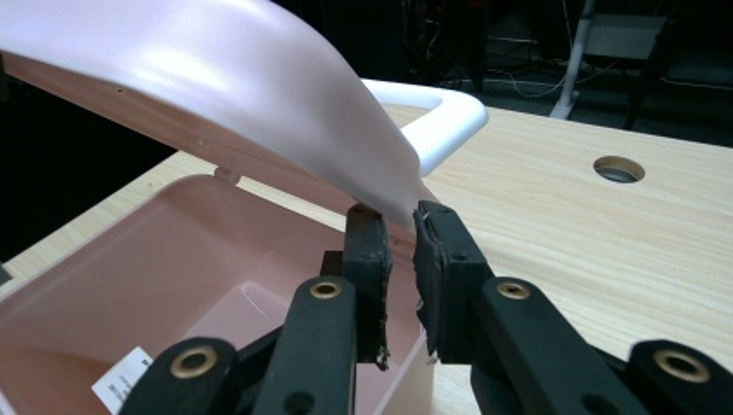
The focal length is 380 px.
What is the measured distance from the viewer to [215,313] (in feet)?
1.107

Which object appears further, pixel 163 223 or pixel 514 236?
pixel 514 236

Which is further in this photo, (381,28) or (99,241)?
(381,28)

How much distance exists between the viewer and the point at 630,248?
13.23 inches

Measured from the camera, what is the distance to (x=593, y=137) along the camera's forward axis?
46.3cm

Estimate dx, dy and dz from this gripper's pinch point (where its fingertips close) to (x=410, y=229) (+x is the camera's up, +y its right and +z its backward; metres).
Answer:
(0.000, 0.005, -0.003)

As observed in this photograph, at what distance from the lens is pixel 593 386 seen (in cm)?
4.8

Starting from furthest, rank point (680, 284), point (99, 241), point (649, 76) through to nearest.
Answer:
point (649, 76) → point (680, 284) → point (99, 241)

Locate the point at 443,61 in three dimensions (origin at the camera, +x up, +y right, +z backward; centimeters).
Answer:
(75.8, 40.4, -195.3)

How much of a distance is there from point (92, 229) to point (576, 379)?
1.750 feet

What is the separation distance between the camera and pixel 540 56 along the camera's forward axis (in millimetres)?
1872

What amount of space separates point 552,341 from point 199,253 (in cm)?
30.4

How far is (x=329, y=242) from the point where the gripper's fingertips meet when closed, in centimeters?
12.2

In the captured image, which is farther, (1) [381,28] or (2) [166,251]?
(1) [381,28]

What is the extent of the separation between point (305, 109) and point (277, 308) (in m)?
0.288

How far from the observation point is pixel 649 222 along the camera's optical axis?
1.165 ft

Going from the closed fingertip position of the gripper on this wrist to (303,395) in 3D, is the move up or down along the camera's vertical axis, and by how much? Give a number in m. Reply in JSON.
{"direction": "down", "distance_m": 0.017}

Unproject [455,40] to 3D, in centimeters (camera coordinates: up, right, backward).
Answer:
(82.9, 44.7, -186.7)

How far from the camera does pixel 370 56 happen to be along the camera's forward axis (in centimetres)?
159.4

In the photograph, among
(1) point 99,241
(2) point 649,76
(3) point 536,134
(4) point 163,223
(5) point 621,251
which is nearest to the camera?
(1) point 99,241

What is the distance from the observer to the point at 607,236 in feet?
1.144

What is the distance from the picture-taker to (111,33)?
70 millimetres

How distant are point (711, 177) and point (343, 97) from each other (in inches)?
18.78

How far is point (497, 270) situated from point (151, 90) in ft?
1.052

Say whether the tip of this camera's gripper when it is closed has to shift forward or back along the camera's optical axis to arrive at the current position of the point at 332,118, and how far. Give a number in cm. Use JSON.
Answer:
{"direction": "back", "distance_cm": 3.3}

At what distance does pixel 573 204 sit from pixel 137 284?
399 mm

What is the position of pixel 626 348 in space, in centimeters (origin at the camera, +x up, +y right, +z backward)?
(-10.4, 19.1, -27.3)
